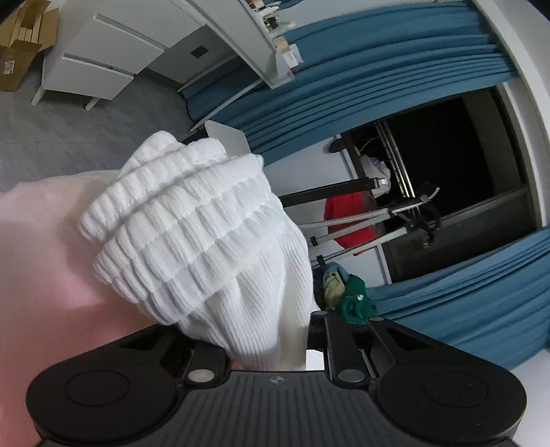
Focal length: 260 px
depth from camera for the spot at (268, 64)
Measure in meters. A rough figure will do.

About 1.11 m.

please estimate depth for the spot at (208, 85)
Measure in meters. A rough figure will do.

Roughly 1.57 m.

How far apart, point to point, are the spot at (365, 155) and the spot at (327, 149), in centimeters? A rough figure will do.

My estimate is 71 cm.

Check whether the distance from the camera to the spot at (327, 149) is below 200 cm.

yes

